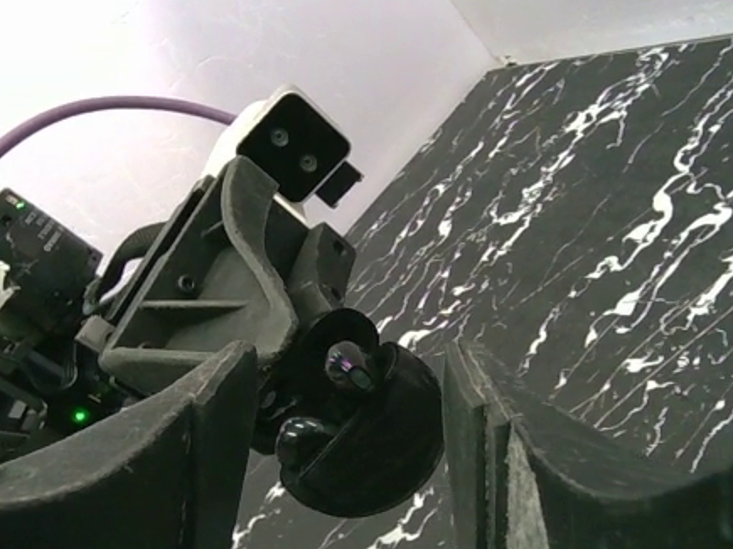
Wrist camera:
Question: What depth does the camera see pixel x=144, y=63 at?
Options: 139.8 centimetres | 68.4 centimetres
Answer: 68.4 centimetres

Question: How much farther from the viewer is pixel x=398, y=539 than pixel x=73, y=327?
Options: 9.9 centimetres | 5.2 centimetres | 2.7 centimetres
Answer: 9.9 centimetres

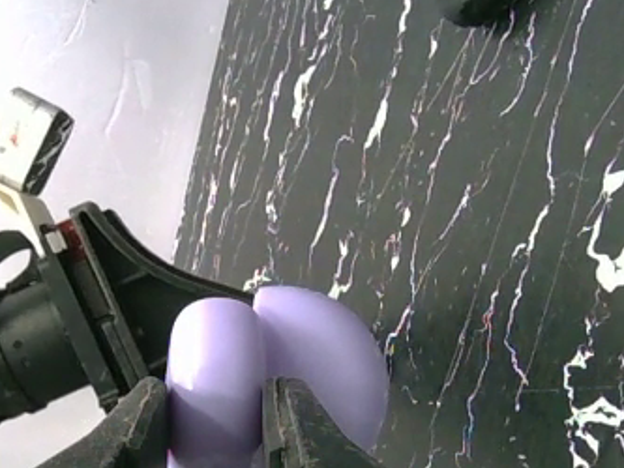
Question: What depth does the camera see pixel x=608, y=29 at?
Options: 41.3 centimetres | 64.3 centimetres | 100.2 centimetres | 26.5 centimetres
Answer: 26.5 centimetres

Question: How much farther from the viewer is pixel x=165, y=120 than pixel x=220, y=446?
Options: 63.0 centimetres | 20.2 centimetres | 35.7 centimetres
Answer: 63.0 centimetres

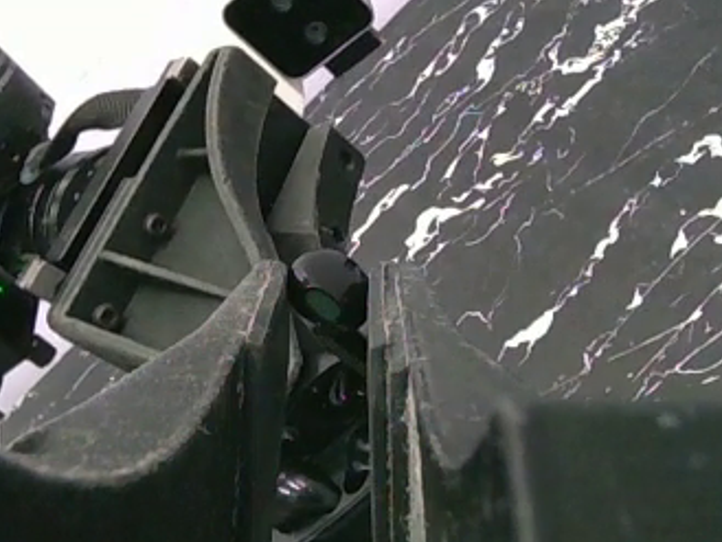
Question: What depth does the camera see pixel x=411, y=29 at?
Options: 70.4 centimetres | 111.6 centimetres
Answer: 70.4 centimetres

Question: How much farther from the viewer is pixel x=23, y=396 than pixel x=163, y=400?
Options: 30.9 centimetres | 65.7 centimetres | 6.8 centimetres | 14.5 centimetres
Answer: 65.7 centimetres

